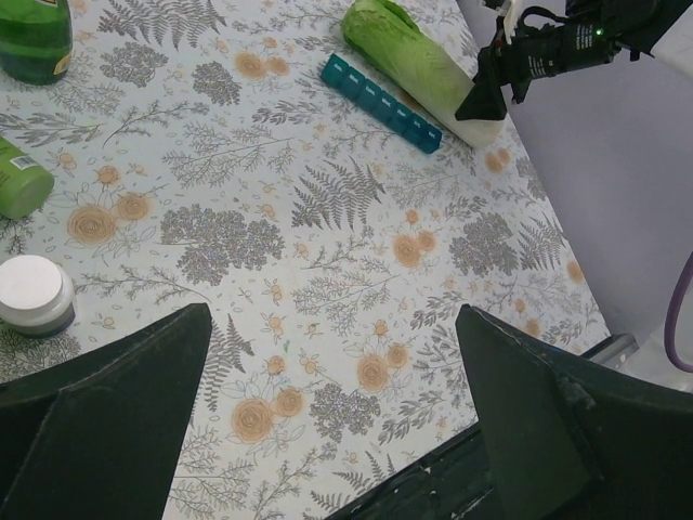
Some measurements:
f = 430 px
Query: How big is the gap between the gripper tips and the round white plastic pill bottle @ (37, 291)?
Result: 24.0 cm.
